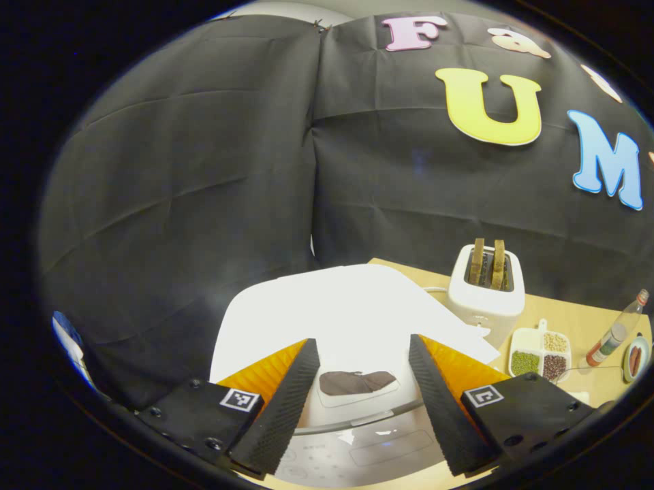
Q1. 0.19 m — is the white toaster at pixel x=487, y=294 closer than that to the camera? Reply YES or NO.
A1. NO

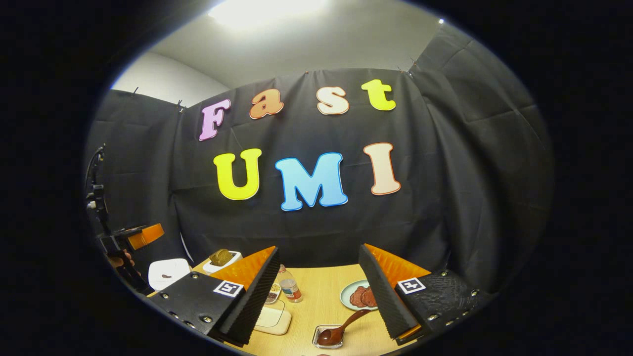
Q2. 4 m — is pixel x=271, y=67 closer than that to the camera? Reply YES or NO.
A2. YES

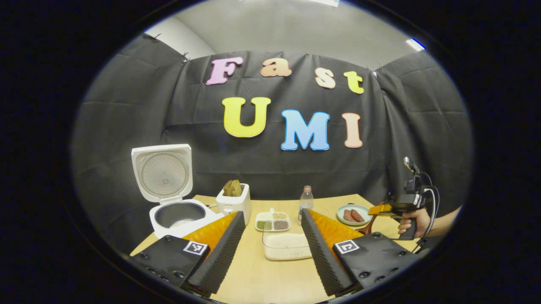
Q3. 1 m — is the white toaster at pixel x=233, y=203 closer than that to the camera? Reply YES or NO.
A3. YES

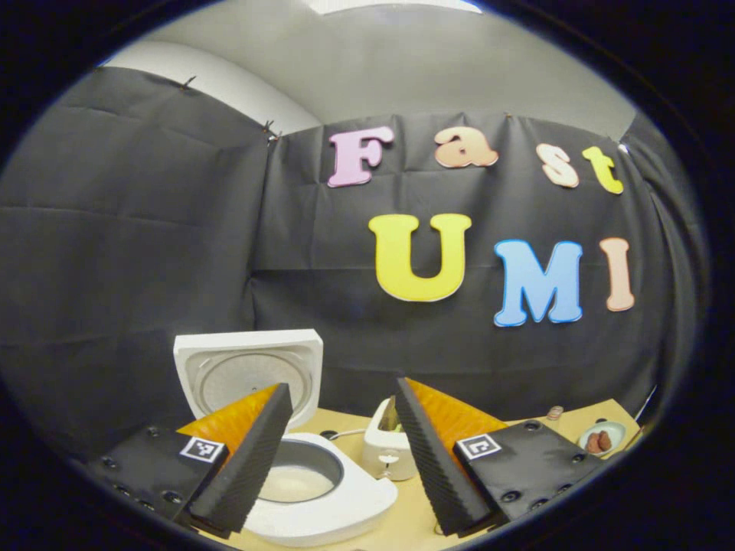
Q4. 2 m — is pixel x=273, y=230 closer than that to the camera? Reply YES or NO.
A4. YES

